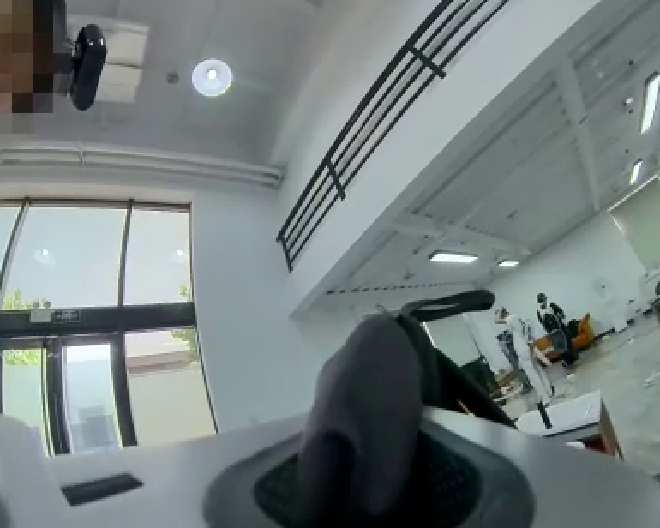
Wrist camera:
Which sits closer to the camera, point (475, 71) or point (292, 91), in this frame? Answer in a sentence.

Between point (475, 71) and point (292, 91), the one that comes first in depth is point (475, 71).

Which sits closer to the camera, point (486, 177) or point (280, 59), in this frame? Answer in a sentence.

Between point (486, 177) and point (280, 59), the one that comes first in depth is point (486, 177).

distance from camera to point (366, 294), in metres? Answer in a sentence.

Point (366, 294) appears at a camera distance of 4.42 m.

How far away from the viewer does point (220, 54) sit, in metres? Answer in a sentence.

Point (220, 54) lies at roughly 3.10 m from the camera.

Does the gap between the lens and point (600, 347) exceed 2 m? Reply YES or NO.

YES.

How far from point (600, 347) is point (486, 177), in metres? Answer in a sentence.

The direct distance between point (486, 177) and point (600, 347) works out to 4.36 m.

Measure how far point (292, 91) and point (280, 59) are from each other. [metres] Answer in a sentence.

The direct distance between point (292, 91) and point (280, 59) works out to 0.52 m.

